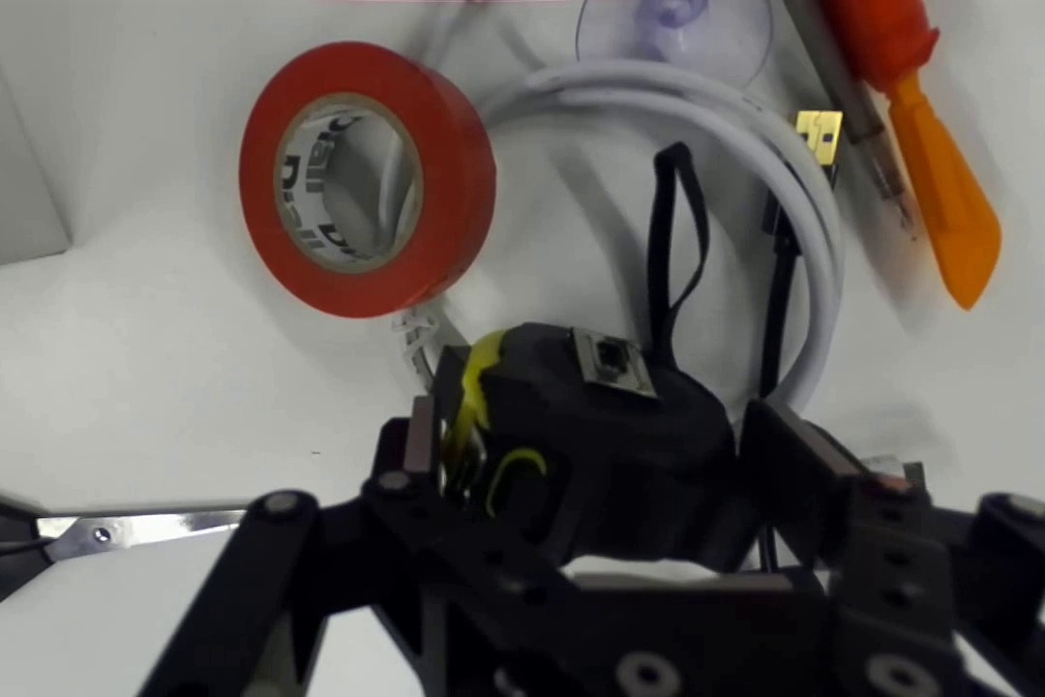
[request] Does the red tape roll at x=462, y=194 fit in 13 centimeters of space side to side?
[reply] Yep
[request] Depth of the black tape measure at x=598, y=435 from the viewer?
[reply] 14.4 centimeters
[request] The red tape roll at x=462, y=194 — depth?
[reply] 15.4 centimeters
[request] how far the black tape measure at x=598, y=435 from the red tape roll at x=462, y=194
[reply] 6.3 centimeters
